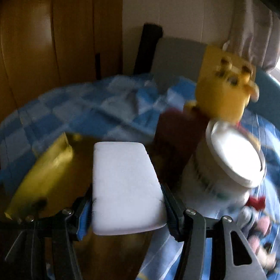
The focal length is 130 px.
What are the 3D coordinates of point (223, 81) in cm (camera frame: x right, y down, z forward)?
(14.8, -10.4, 18.1)

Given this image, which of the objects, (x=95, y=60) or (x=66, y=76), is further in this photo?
(x=95, y=60)

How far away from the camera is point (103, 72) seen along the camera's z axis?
3.788ft

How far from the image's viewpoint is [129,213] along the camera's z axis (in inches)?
3.07

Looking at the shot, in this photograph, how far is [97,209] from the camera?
0.249 feet

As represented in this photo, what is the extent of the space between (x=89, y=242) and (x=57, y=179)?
172mm

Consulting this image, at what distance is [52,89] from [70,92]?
322 millimetres

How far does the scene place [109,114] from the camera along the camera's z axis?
1.540ft

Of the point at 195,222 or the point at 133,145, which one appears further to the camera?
the point at 133,145

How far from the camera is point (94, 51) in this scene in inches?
37.19

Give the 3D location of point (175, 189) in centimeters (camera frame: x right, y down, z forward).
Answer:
(7.2, 9.8, 24.8)

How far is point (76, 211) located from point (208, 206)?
198 millimetres

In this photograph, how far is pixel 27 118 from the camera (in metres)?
0.456

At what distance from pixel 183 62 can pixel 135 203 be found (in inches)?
37.86

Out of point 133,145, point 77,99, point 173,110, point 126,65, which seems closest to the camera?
point 133,145

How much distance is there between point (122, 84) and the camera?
69.7 centimetres

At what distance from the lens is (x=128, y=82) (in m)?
0.707

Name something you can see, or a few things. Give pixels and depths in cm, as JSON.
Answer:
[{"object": "gold foil bag", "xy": [44, 176], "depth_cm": 25.9}, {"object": "white foam block", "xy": [124, 185], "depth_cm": 9.6}, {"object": "white protein tub", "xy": [227, 161], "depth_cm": 12.5}, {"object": "dark red box", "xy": [176, 133], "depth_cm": 26.6}]
